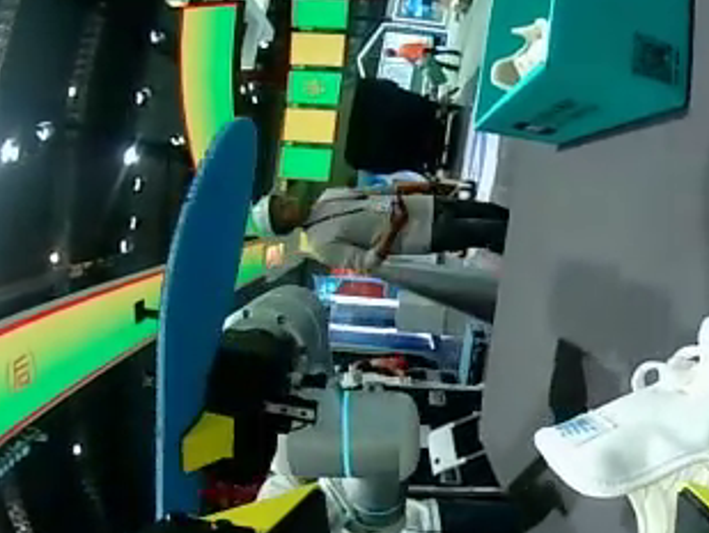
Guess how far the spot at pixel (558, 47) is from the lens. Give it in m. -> Maybe 0.347 m.
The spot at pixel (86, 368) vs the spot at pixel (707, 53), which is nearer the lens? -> Looks like the spot at pixel (707, 53).
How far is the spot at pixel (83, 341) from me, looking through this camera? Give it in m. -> Looks like 5.569 m.
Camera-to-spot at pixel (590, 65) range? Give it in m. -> Estimated at 0.348 m.
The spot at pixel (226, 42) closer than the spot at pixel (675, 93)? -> No
